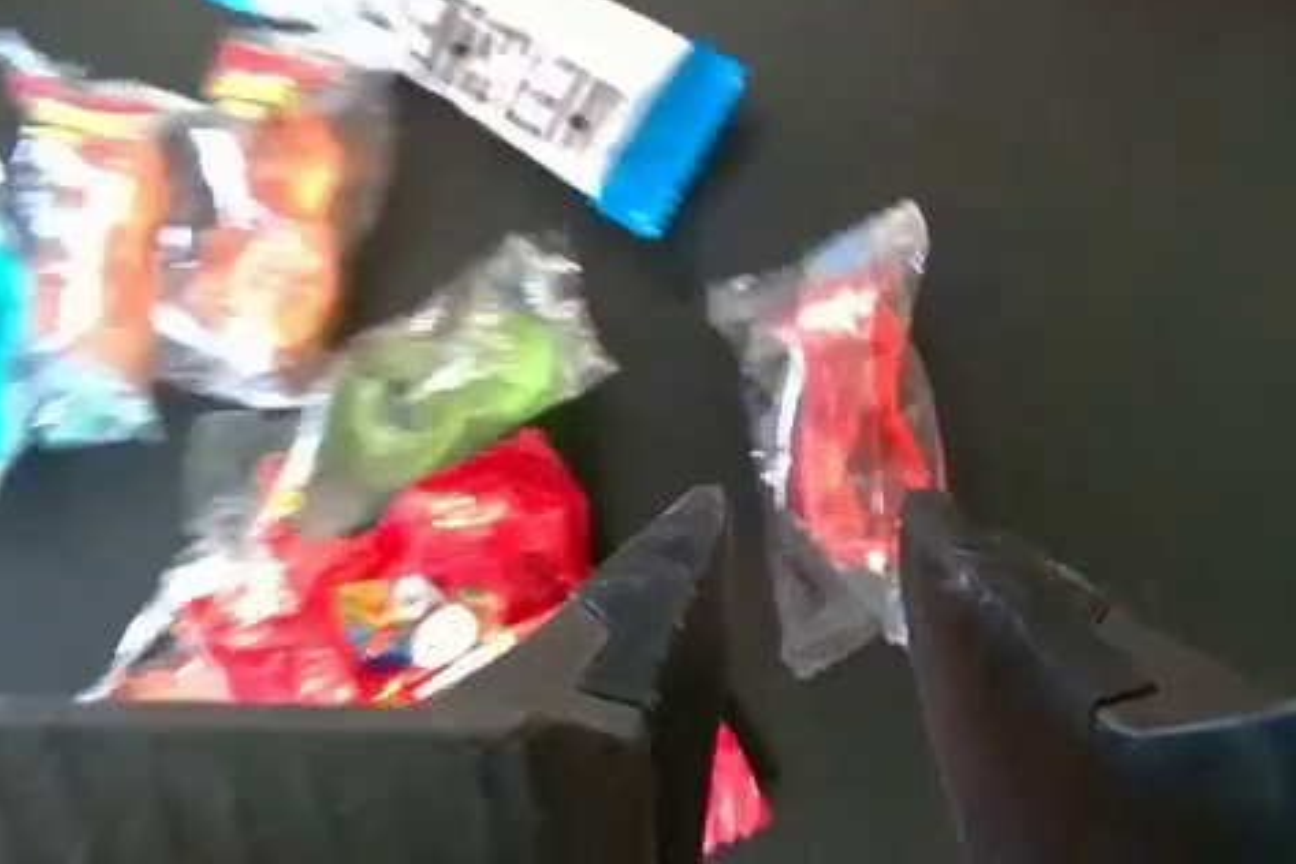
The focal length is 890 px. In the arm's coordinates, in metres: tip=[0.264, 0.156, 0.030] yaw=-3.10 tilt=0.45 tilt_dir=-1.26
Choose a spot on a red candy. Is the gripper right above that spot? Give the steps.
Red candy: pixel (821, 602)
Going straight down, the gripper lands at: (832, 520)
Gap right in the picture ≈ -0.003 m
Gap up in the picture ≈ -0.015 m
Picture right, in the arm's axes = (cos(yaw), sin(yaw)) = (cos(-3.10), sin(-3.10)) = (-0.999, -0.042)
Picture up, in the arm's axes = (-sin(yaw), cos(yaw)) = (0.042, -0.999)
Move = gap right × picture right + gap up × picture up = -0.003 × (-0.999, -0.042) + (-0.015) × (0.042, -0.999) = (0.002, 0.015) m
Target = tip + move = (0.264, 0.156) + (0.002, 0.015) = (0.266, 0.171) m
Distance to move = √(0.002² + 0.015²) = 0.015 m
Lined up (within 0.02 m)? 0.015 < 0.02, so yes
